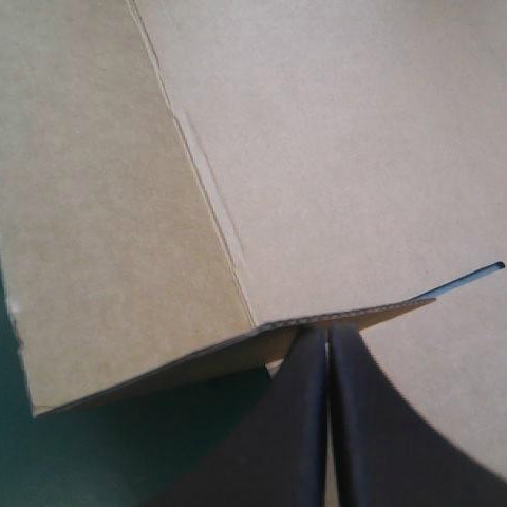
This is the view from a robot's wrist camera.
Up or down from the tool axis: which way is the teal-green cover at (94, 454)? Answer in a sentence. In the gripper's frame, pointing straight at the teal-green cover at (94, 454) requires the gripper to move down.
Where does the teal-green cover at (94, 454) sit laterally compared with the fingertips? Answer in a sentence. With respect to the gripper tips, the lateral displacement of the teal-green cover at (94, 454) is 9.0 cm to the left.
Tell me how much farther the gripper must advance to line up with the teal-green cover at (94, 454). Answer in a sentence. To be level with the teal-green cover at (94, 454), the gripper must still advance 6.2 cm.
